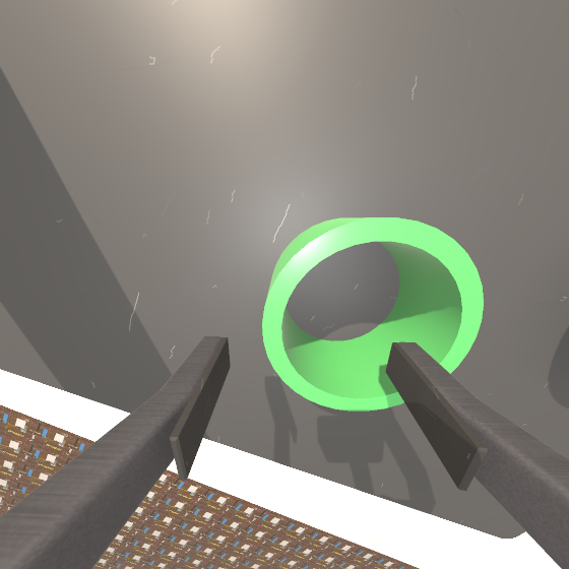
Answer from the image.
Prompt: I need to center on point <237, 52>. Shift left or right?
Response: Left

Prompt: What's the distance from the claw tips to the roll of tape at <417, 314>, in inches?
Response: 2.8 inches

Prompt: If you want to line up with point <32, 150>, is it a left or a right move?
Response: Left

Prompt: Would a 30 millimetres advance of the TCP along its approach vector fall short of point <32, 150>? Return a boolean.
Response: True

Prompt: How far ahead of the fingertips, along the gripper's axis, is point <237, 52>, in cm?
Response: 5.4 centimetres

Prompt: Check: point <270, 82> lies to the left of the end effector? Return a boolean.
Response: True

